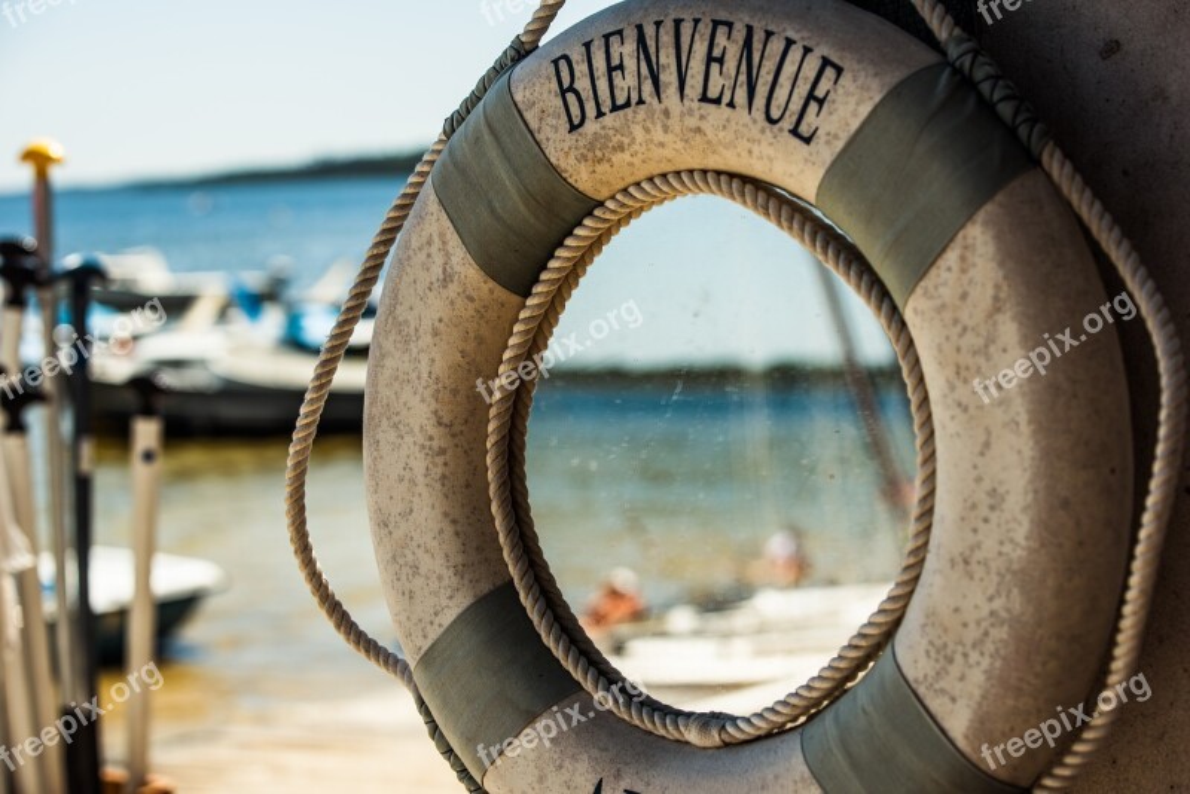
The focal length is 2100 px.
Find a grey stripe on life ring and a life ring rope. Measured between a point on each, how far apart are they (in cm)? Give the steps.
Grey stripe on life ring: pixel (918, 173), depth ≈ 147.9 cm
Life ring rope: pixel (515, 461), depth ≈ 175.8 cm
Gap across the image ≈ 36.4 cm
Depth gap = 175.8 - 147.9 = 27.9 cm
Total distance = √(gap across the image² + depth gap²) = √(36.4² + 27.9²) = 45.9 cm
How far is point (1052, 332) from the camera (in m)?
1.429
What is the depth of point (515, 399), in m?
1.738
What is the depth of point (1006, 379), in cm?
143.6
